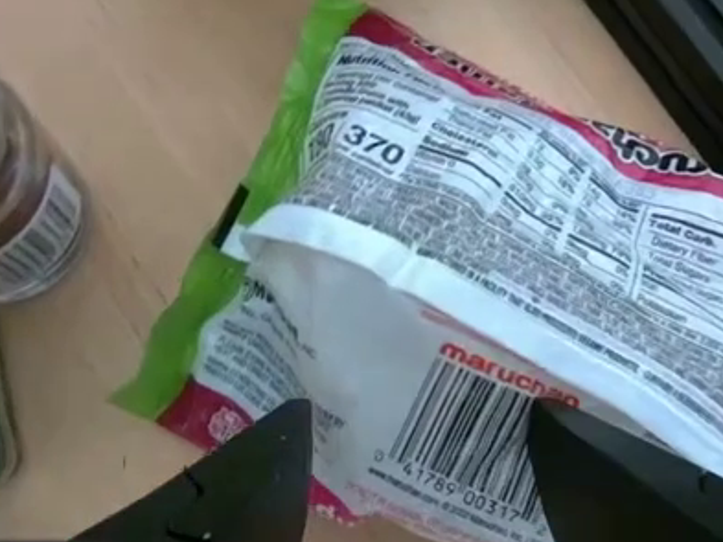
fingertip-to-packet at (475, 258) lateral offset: 10mm to the right
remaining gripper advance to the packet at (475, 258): 7mm
